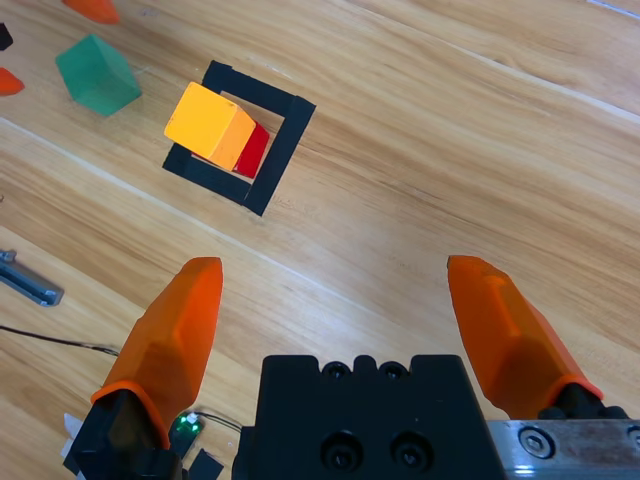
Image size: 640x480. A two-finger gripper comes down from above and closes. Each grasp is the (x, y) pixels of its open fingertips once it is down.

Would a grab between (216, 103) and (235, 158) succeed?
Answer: No

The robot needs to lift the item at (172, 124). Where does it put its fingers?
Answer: [[200, 168], [240, 100]]

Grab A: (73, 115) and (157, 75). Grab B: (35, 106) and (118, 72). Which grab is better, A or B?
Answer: A

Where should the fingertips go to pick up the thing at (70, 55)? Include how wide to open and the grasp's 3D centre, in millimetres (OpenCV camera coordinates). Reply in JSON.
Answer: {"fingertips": [[87, 113], [133, 54]], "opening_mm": 66, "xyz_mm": [-185, -144, 341]}

